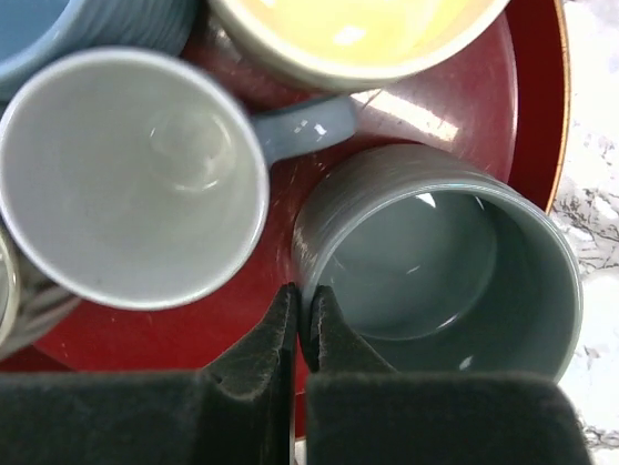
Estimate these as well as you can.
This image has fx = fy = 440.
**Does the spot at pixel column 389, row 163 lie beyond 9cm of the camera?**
yep

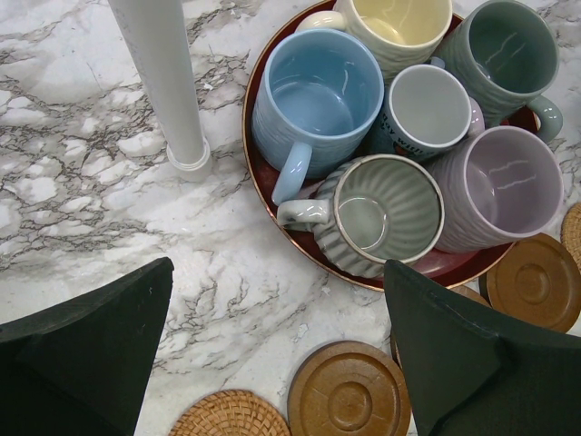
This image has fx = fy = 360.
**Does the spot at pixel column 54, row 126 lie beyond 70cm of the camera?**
nope

